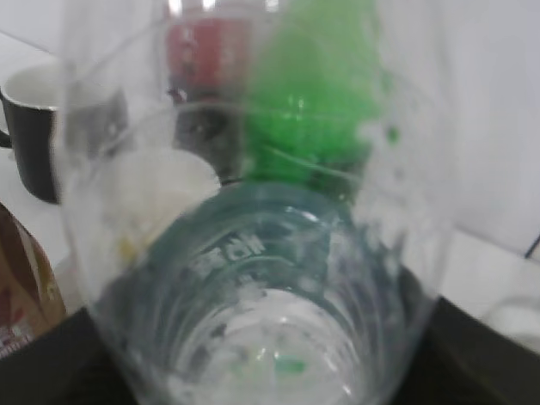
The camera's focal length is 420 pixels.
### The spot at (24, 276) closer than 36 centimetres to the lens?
yes

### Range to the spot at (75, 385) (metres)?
0.064 metres

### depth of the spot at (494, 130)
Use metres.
0.301 metres

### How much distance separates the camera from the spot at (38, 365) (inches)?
2.6 inches

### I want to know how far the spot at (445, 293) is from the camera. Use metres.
0.296 metres

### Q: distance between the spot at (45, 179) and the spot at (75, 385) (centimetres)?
28.7 centimetres

